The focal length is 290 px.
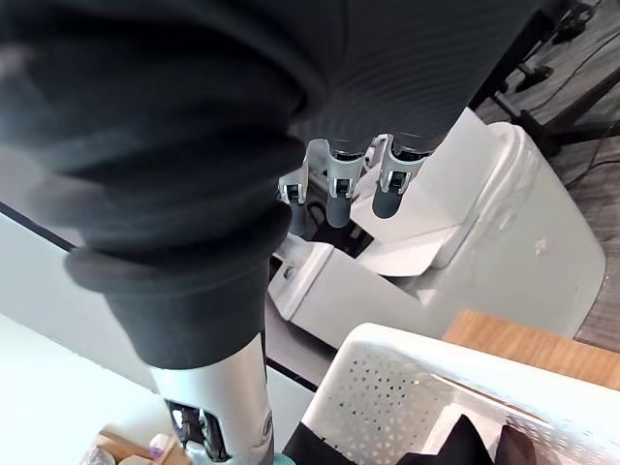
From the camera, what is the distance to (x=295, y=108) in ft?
0.20

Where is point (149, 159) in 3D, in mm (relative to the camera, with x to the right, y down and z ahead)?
(-23, -13, 44)

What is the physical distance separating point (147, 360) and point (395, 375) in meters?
0.34

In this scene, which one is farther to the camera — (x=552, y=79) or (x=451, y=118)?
(x=552, y=79)

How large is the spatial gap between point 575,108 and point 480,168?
64.2 centimetres

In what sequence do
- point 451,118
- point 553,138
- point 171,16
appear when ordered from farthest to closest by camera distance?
point 553,138 > point 451,118 > point 171,16

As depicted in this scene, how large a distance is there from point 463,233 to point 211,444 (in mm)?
598

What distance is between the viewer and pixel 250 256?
0.06 metres

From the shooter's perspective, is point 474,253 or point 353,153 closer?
point 353,153

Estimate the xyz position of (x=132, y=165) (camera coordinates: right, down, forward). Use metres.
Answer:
(-0.026, -0.012, 0.044)

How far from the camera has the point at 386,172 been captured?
0.510 feet

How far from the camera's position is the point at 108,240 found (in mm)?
50

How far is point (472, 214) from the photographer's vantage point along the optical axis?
1.856ft

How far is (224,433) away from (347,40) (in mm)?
91

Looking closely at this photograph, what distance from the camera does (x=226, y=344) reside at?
64mm

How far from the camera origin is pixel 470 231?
566 millimetres

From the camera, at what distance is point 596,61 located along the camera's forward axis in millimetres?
955

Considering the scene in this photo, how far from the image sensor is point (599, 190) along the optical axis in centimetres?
71.7

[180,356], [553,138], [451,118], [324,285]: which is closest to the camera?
[180,356]

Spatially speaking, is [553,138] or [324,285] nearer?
[324,285]

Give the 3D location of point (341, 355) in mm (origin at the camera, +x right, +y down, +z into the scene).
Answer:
(45, 128, 340)

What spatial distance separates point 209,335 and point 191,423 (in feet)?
0.08

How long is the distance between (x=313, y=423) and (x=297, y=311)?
0.22 m
